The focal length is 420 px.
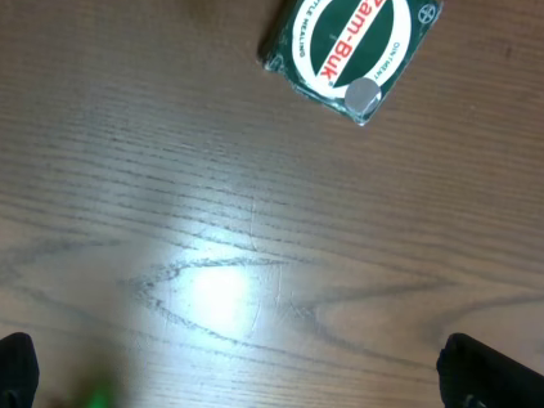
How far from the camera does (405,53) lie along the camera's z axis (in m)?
0.200

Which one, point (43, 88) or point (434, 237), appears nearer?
point (43, 88)

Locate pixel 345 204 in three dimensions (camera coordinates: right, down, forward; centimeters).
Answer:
(4.4, 0.0, 26.0)

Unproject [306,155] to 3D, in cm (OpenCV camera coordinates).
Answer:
(1.9, -2.8, 24.4)

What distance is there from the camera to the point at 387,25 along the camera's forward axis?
194 mm

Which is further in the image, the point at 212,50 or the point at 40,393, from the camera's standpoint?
the point at 40,393

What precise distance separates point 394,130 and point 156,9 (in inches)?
5.64

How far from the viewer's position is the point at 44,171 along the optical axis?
0.230 metres

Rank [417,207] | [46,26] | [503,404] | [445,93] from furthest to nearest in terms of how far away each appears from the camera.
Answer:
1. [417,207]
2. [445,93]
3. [46,26]
4. [503,404]

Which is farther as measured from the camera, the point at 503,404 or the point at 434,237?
the point at 434,237

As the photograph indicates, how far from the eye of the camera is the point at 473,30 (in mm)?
226

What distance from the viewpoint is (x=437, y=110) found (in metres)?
0.242

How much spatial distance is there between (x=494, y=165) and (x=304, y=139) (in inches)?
4.58

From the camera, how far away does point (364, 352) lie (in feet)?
1.028

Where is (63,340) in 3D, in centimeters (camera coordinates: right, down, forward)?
(-14.8, 9.7, 28.2)

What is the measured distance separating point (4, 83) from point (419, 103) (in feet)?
0.736

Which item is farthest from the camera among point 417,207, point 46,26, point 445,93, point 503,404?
point 417,207

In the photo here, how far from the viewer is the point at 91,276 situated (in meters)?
0.262

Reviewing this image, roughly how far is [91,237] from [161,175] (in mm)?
61

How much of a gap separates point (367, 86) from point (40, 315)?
0.252 m

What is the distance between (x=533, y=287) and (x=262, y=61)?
24.3cm

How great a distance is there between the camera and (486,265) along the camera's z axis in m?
0.291

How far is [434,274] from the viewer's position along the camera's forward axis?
0.290m
